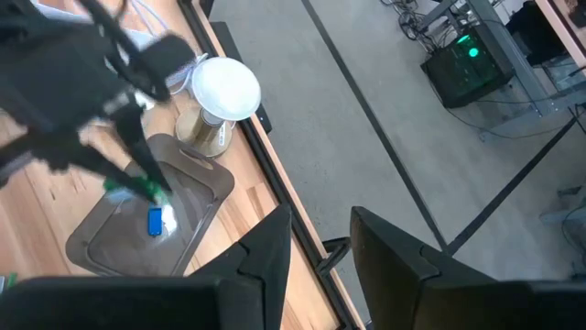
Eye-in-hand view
The spot at x=433, y=229 further away than the spot at x=118, y=55? Answer: yes
Who's farther from the camera here, the spot at x=461, y=192 or the spot at x=480, y=301? Answer: the spot at x=461, y=192
Identify the one closer to the camera: the spot at x=360, y=242 or the spot at x=492, y=262. Answer: the spot at x=360, y=242
What's the depth to the spot at x=461, y=116? Answer: approx. 2.76 m
Using depth, how far is the spot at x=461, y=116 from the spot at x=433, y=229? Answer: approx. 1.29 m
How far from the spot at x=118, y=55 is the spot at x=480, y=301? Answer: approx. 0.21 m
